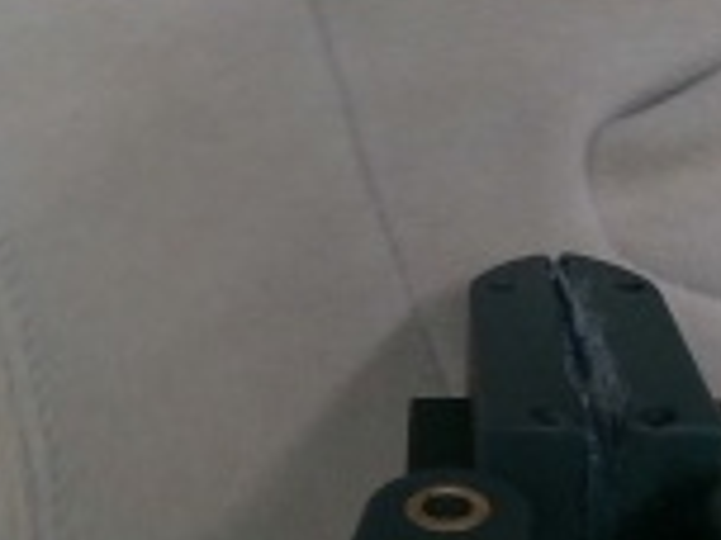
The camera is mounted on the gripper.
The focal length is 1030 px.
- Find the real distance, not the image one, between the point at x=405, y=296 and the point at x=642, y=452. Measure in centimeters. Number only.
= 4.7
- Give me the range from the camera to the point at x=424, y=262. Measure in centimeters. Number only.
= 12.0
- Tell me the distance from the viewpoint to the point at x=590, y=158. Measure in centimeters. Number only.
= 12.3
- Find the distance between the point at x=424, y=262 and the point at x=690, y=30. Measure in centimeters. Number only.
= 4.5
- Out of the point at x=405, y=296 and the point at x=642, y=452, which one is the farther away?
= point at x=405, y=296
